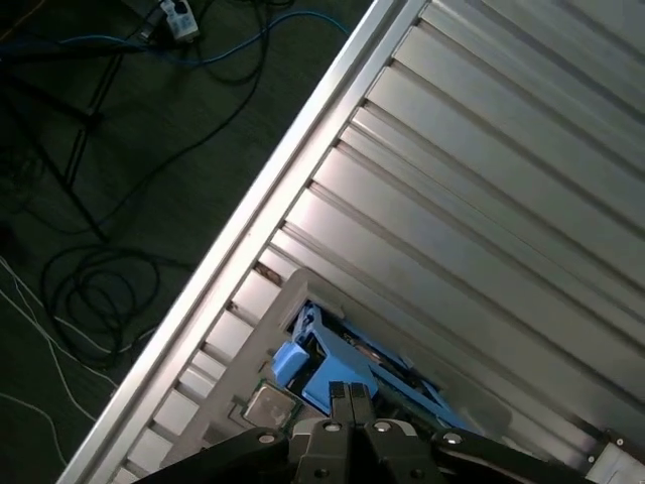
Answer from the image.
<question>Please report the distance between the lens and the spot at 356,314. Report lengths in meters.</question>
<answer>about 0.324 meters</answer>
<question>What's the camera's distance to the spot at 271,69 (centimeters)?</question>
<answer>about 114.5 centimeters</answer>
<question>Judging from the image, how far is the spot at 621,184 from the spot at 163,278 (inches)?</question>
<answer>about 43.6 inches</answer>
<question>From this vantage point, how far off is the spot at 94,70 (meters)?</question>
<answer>about 1.125 meters</answer>
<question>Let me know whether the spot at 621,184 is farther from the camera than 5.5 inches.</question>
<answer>yes</answer>
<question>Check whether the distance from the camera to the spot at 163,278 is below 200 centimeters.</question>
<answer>yes</answer>
